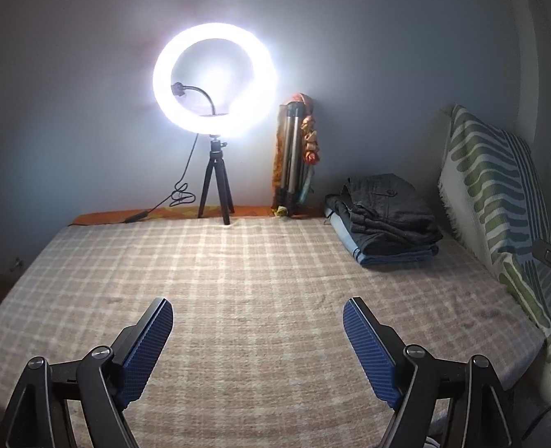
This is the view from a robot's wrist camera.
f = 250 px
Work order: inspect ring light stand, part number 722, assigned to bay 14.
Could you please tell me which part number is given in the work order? The part number given is 722.
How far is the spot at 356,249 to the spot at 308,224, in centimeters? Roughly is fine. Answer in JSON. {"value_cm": 17}
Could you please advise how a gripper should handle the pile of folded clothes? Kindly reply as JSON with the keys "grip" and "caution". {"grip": "Support the pile from underneath and lift it slowly", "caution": "Keep it level so the folded layers do not slide apart"}
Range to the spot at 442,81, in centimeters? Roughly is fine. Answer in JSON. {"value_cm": 61}
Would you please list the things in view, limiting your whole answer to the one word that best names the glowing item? Light
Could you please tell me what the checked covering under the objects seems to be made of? It seems to be made of woven fabric.
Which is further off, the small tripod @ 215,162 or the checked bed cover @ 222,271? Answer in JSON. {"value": "small tripod"}
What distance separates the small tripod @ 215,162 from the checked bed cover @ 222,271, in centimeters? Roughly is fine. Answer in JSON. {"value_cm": 27}
